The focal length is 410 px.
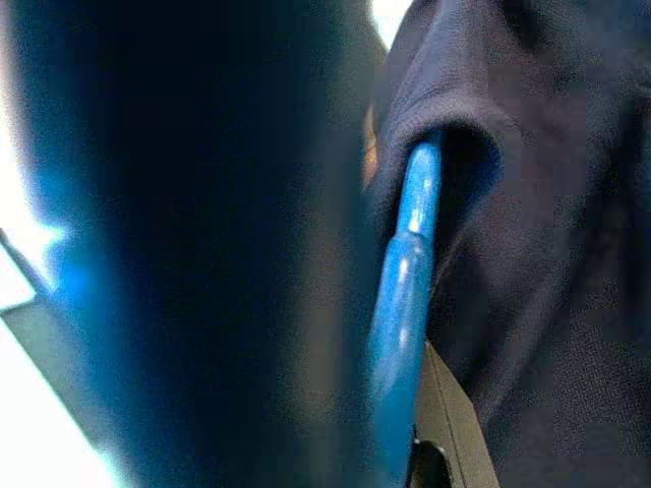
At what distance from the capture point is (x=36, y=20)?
17.0cm

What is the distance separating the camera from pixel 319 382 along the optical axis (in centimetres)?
15.0

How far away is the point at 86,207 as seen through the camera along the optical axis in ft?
0.605

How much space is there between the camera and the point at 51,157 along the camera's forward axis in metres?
0.181

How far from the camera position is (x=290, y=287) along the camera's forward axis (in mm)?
161

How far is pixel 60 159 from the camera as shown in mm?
181

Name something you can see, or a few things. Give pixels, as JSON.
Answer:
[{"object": "blue hanger bar", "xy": [407, 276]}]

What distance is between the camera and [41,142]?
0.596ft
